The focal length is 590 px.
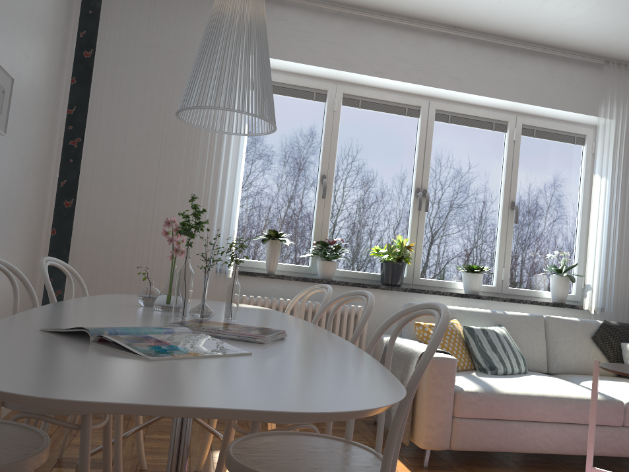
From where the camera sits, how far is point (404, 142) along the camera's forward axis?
4.59 metres

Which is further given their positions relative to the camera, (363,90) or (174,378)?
(363,90)

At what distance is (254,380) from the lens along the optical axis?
98cm

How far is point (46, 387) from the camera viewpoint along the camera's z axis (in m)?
0.78

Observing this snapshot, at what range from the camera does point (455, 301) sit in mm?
4348

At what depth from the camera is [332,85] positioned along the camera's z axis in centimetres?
445

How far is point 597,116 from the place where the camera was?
15.3ft

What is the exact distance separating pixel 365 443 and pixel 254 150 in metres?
2.20

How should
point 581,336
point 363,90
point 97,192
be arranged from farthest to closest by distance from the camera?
1. point 363,90
2. point 581,336
3. point 97,192

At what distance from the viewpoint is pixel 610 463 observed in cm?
355

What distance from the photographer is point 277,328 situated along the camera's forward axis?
191 cm

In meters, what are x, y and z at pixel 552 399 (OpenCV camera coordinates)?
(1.32, 0.90, 3.23)

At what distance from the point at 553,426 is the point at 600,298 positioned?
167 cm

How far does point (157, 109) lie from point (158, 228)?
0.79 metres

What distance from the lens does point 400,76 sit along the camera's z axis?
4.34m

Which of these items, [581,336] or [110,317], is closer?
[110,317]

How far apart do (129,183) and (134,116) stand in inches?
17.4

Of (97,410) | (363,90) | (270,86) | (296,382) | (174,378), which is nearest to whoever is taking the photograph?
(97,410)

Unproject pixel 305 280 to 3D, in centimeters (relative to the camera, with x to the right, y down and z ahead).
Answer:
(-6, 31, 409)

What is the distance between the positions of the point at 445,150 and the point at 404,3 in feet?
3.85

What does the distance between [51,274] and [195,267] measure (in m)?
0.92

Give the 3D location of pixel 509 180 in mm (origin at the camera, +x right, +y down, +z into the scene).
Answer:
(1573, -448, 4721)
